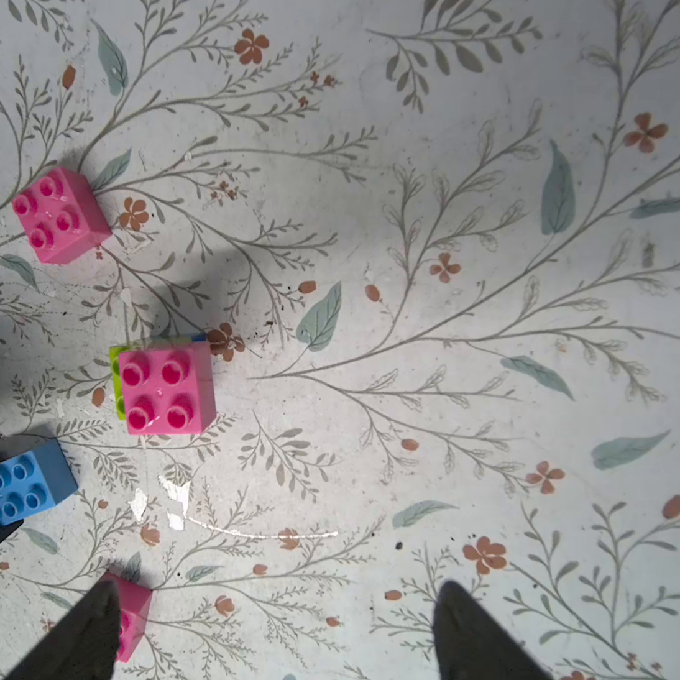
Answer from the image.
**Question:** If I'm looking through this camera, how far away is the pink brick seen at x=133, y=616?
A. 122 millimetres B. 231 millimetres
**Answer:** B

**Question:** In the camera on the hand, the pink brick seen at x=133, y=616 is how much up or down from the gripper center line?
A. up 132 millimetres B. down 132 millimetres
**Answer:** B

**Question:** I need to line up with the pink brick seen at x=133, y=616. How far sideways?
A. left 83 millimetres B. right 83 millimetres
**Answer:** A

